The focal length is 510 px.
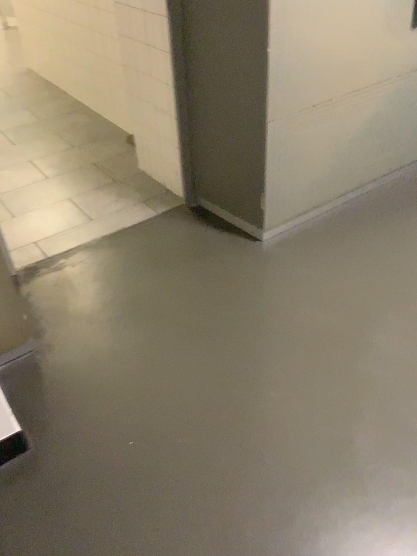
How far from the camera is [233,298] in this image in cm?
209

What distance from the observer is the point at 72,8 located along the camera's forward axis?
11.2 feet

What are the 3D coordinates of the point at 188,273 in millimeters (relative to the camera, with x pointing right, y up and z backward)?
(-90, 18, -2232)

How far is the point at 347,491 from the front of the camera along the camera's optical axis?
1.44 metres

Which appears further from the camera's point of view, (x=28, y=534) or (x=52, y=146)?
(x=52, y=146)

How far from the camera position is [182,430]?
1.61 metres

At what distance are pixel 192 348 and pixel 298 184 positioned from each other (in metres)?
0.95

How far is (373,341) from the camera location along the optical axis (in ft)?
6.14

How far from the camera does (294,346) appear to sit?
1.87 meters

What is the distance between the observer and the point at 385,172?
8.97ft

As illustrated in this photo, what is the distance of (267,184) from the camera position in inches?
86.7

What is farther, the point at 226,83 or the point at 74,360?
the point at 226,83

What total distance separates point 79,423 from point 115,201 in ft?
4.57

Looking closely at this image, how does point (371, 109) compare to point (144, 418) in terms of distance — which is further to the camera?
point (371, 109)

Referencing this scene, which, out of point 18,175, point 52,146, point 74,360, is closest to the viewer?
point 74,360

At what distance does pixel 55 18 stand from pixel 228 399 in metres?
3.31

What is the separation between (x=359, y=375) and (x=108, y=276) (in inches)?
44.0

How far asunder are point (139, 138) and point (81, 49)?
1.14m

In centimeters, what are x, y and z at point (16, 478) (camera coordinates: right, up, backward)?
(-56, -59, -152)

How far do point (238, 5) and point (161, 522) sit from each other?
1.71 m

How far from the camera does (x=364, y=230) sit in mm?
2425

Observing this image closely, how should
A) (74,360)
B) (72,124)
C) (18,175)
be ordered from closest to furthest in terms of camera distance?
(74,360)
(18,175)
(72,124)

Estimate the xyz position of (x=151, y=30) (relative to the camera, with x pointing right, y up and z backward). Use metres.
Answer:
(-0.26, 1.12, -2.29)
